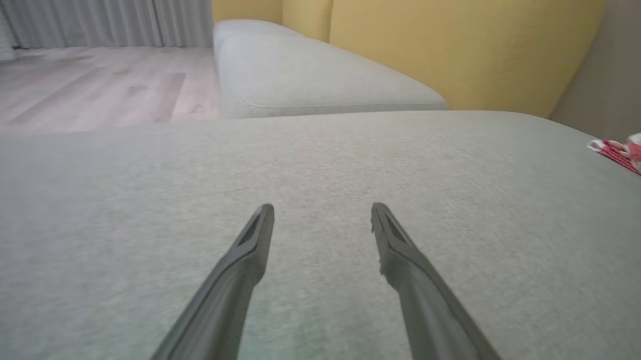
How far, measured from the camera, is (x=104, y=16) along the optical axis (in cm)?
258.1

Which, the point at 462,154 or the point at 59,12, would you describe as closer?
the point at 462,154

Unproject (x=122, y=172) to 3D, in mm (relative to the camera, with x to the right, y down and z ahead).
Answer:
(-155, -6, 189)

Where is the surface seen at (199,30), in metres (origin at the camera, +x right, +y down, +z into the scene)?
(-1.427, -1.777, 2.947)

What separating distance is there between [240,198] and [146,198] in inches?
2.50

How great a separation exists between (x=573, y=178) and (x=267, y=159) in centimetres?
31.0

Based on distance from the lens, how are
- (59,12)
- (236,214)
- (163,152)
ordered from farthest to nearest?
(59,12)
(163,152)
(236,214)

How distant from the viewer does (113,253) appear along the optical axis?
0.129 meters

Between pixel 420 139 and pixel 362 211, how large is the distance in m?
0.156

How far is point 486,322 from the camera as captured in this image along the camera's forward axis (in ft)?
0.382

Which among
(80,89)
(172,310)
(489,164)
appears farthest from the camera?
(80,89)

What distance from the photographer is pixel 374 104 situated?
0.561 meters

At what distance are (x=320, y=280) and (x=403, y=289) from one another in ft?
0.197

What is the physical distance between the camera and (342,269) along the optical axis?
0.432ft

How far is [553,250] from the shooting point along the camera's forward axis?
157 mm

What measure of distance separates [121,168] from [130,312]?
0.135 meters

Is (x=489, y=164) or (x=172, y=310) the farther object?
(x=489, y=164)

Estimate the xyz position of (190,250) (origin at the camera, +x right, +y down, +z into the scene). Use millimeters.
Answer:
(-72, 39, 134)

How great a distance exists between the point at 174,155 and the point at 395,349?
0.220 metres

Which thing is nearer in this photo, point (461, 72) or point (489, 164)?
point (489, 164)

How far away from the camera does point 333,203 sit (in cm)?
17.4

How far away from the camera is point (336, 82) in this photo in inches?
22.88

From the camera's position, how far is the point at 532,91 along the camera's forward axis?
0.605 meters
